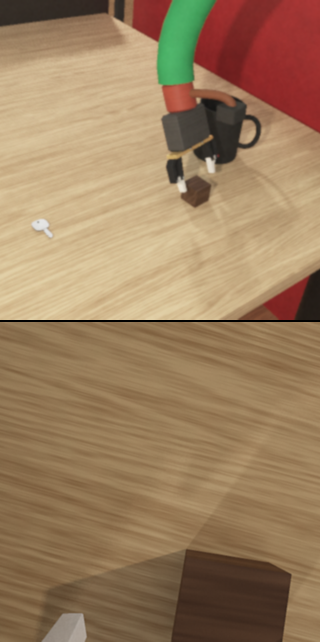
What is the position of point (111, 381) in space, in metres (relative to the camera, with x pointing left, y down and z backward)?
(0.019, -0.041, -0.164)

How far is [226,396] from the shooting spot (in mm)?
161

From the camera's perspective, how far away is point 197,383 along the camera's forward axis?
162 millimetres

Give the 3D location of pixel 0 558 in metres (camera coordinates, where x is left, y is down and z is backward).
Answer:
(0.061, 0.030, -0.160)

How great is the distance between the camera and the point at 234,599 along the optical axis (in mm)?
120

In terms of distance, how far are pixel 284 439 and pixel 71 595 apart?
0.105 m

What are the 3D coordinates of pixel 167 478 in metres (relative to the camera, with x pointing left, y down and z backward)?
(-0.003, -0.001, -0.159)

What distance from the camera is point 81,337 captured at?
167 mm

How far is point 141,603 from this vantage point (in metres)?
0.155

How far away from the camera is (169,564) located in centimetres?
15.6

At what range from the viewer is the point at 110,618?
0.511ft

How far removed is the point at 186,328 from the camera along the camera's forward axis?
0.540ft

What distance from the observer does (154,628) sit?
0.154m
